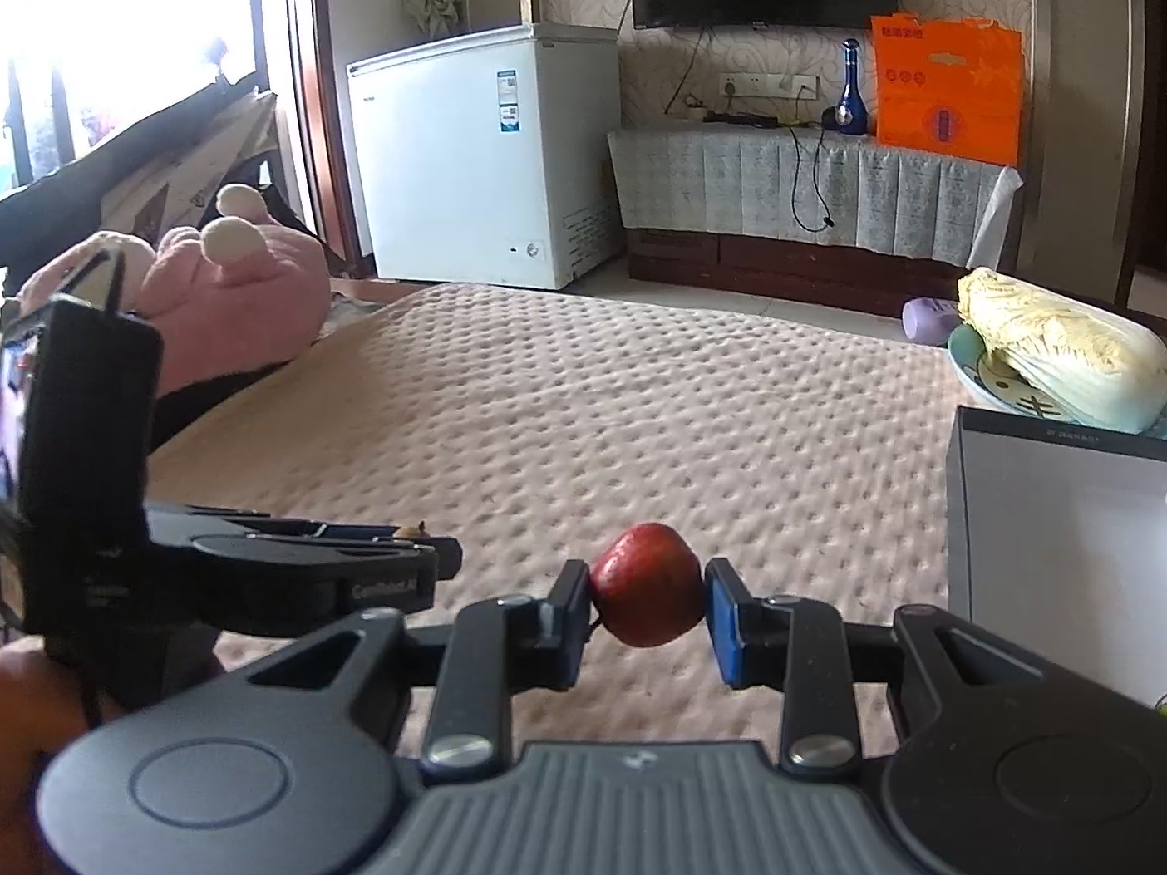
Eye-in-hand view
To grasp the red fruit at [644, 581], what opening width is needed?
2.5 centimeters.
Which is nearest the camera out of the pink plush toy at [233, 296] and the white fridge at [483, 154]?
The pink plush toy.
